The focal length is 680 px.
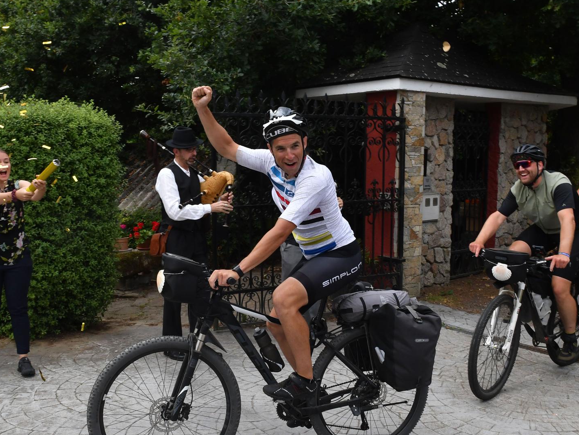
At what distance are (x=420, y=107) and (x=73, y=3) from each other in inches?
252

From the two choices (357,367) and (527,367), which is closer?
(357,367)

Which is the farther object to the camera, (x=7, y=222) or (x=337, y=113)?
(x=337, y=113)

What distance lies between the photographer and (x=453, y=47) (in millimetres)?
10434

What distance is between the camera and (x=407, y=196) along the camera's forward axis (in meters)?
8.86

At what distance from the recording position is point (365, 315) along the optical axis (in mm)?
4061

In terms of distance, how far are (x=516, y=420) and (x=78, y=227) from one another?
4.58 m

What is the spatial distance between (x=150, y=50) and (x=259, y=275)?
438 cm

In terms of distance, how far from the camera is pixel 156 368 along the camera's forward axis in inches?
144

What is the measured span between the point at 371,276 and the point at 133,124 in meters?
7.14

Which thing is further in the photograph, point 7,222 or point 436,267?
point 436,267

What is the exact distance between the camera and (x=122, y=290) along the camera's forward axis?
9729 mm

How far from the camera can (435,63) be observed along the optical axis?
30.7 ft

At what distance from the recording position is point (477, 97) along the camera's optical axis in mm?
9551

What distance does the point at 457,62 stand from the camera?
9794mm

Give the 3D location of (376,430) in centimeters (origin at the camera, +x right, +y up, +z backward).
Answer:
(57, -140, -440)

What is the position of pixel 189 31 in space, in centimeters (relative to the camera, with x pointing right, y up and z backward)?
(-132, 248, -919)

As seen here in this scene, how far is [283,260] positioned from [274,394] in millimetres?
1291

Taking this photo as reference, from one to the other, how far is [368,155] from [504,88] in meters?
2.41

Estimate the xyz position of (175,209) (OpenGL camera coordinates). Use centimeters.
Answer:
(-97, 6, -586)

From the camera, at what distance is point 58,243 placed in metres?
6.85

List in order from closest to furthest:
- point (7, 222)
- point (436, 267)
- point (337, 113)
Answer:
point (7, 222) < point (337, 113) < point (436, 267)

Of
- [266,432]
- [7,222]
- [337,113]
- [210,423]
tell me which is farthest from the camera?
[337,113]
